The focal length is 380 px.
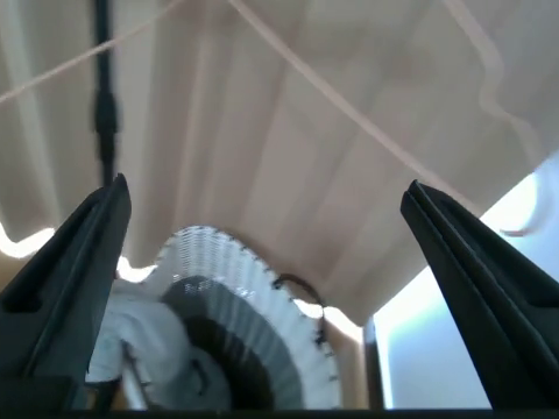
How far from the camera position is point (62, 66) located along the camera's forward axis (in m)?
0.645

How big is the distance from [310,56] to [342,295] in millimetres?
805

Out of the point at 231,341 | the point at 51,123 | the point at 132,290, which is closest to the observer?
the point at 132,290

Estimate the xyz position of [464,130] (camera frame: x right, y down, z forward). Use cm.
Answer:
(38.0, -16.3, 82.8)

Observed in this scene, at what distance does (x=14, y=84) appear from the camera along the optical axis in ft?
2.286

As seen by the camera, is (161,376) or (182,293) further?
(182,293)

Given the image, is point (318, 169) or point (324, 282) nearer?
point (318, 169)

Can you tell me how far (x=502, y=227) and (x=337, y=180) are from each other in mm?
356

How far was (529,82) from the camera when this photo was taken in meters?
0.698

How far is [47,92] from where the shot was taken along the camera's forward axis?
717mm

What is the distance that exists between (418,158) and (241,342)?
24.11 inches

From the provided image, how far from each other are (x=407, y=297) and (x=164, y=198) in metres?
0.712

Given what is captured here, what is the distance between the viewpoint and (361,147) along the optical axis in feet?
2.814

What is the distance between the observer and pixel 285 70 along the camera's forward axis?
0.710 m

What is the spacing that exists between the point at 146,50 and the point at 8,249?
0.751 meters

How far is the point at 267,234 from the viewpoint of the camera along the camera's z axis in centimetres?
108.8

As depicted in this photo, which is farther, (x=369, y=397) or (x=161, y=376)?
(x=369, y=397)

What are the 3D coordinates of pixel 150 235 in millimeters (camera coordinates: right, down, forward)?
(-379, 77, 1090)

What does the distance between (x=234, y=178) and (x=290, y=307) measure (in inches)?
13.87

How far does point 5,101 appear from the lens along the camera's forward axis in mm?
712

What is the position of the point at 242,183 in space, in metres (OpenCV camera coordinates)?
(-0.091, -0.064, 0.929)

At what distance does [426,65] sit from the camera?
0.720 meters

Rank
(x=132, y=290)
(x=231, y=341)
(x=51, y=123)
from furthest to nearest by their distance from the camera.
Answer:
(x=231, y=341)
(x=51, y=123)
(x=132, y=290)
